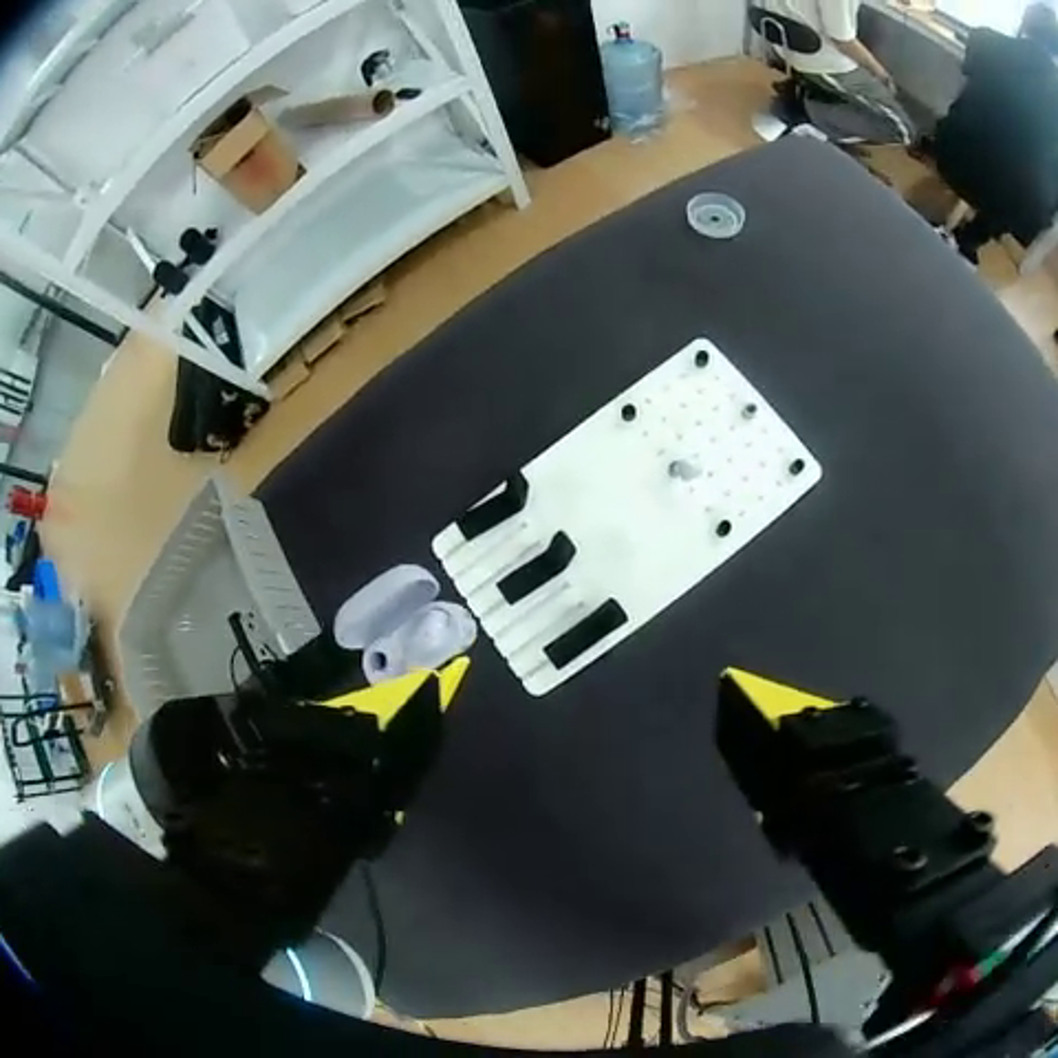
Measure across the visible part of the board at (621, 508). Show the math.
Physical size: about 16.1 cm
Edge pixels: (565, 434), (686, 594)
Apparent size = sqrt((686 - 565)^2 + (594 - 434)^2) = 201 px
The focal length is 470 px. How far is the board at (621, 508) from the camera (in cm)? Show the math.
Distance = focal length * physical size / apparent size = 470 * 16.1 / 201 = 37.6 cm
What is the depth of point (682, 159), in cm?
131.4
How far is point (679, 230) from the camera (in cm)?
41.3
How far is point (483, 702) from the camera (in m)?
0.359
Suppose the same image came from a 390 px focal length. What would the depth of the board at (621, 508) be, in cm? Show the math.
Distance = focal length * physical size / apparent size = 390 * 16.1 / 201 = 31.2 cm
